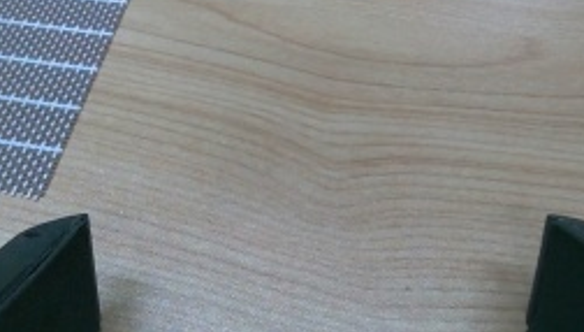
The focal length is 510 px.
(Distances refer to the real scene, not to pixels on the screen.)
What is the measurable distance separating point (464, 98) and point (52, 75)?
0.105 metres

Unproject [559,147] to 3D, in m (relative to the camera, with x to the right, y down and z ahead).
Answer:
(0.064, -0.004, 0.124)

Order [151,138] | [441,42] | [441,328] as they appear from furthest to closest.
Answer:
[441,42], [151,138], [441,328]

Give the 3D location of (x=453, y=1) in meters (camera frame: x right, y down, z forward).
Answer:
(0.046, -0.047, 0.149)

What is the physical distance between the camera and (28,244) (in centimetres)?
7.2

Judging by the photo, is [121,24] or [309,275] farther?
[121,24]

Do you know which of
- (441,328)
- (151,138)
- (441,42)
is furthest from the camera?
(441,42)

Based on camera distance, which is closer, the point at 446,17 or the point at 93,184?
the point at 93,184

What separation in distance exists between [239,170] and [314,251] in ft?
0.085

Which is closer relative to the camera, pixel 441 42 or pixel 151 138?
pixel 151 138

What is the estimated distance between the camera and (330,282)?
103mm

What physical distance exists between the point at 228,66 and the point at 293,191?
0.133 ft

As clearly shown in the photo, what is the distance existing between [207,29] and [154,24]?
15 millimetres

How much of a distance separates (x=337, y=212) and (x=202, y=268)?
0.032m

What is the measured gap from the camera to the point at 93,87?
12.8 cm

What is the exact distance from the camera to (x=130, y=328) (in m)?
0.096

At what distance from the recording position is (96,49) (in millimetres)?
134

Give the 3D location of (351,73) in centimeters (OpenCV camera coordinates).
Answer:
(1.5, -2.4, 13.4)

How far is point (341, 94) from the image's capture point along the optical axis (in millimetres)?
130

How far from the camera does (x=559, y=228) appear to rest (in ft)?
0.260

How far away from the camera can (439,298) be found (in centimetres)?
10.2

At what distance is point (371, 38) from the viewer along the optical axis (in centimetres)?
14.0
